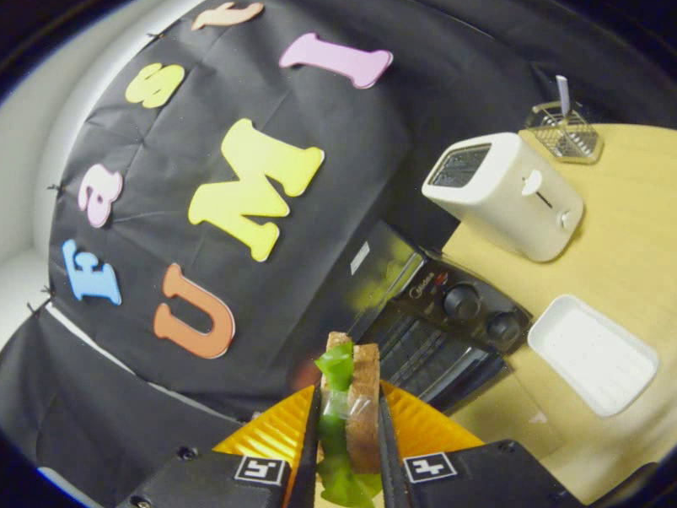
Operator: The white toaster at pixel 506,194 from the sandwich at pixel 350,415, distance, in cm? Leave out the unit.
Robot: 28.5
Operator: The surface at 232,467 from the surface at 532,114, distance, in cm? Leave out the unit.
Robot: 92.6
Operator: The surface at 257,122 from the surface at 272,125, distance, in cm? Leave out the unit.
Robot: 4.5
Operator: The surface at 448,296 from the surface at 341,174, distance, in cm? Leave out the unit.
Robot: 49.8
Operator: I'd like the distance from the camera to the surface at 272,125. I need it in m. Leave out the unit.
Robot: 0.617
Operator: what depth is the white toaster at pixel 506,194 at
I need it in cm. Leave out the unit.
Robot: 25.3
